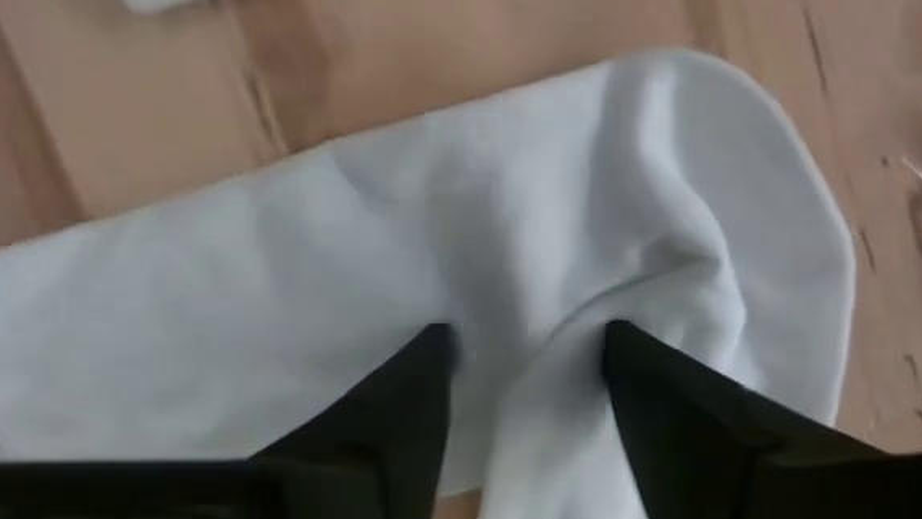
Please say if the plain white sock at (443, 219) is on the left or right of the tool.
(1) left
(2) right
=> 1
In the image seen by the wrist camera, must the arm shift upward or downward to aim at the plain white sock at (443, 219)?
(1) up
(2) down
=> 1
